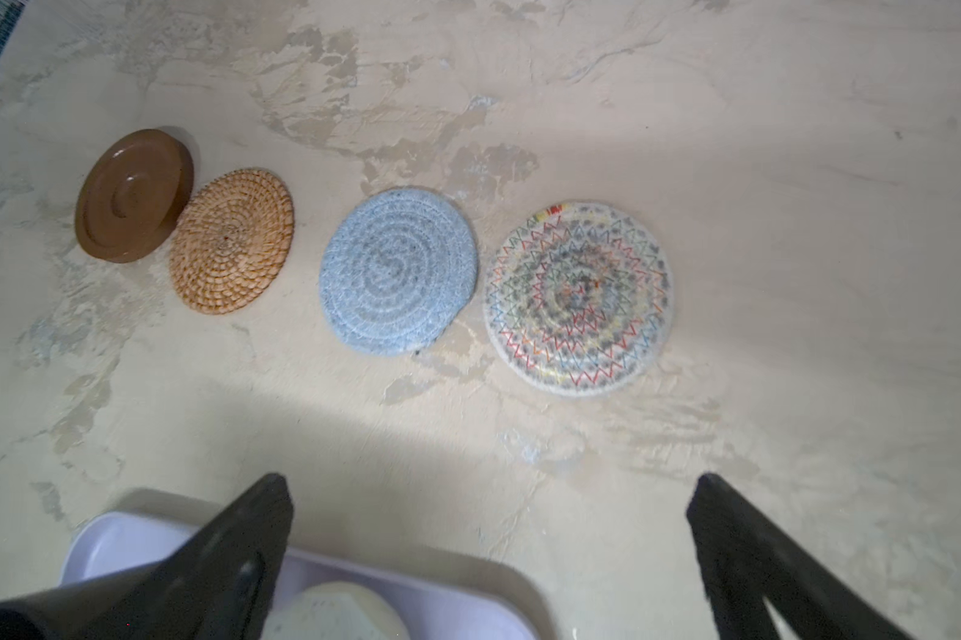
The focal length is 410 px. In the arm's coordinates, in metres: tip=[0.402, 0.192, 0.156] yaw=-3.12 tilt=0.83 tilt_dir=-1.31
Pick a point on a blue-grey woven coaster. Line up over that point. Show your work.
Blue-grey woven coaster: pixel (397, 277)
Where the gripper would land: (550, 456)
Offset right in the image ≈ -0.092 m
Offset up in the image ≈ 0.098 m
Image right, in the arm's axes = (cos(yaw), sin(yaw)) = (cos(-3.12), sin(-3.12)) = (-1.000, -0.022)
Image up, in the arm's axes = (-sin(yaw), cos(yaw)) = (0.022, -1.000)
Move = offset right × image right + offset up × image up = -0.092 × (-1.000, -0.022) + 0.098 × (0.022, -1.000) = (0.094, -0.096) m
Goal = tip + move = (0.402, 0.192) + (0.094, -0.096) = (0.496, 0.096) m
Distance to move = √(0.094² + (-0.096)²) = 0.134 m
Lined up to begin with (within 0.02 m)? 0.134 ≥ 0.02, so no
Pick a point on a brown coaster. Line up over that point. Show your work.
Brown coaster: pixel (234, 231)
Where the gripper would land: (550, 456)
Offset right in the image ≈ -0.227 m
Offset up in the image ≈ 0.144 m
Image right, in the arm's axes = (cos(yaw), sin(yaw)) = (cos(-3.12), sin(-3.12)) = (-1.000, -0.022)
Image up, in the arm's axes = (-sin(yaw), cos(yaw)) = (0.022, -1.000)
Move = offset right × image right + offset up × image up = -0.227 × (-1.000, -0.022) + 0.144 × (0.022, -1.000) = (0.230, -0.139) m
Goal = tip + move = (0.402, 0.192) + (0.230, -0.139) = (0.632, 0.053) m
Distance to move = √(0.230² + (-0.139)²) = 0.269 m
Lined up to begin with (within 0.02 m)? 0.269 ≥ 0.02, so no
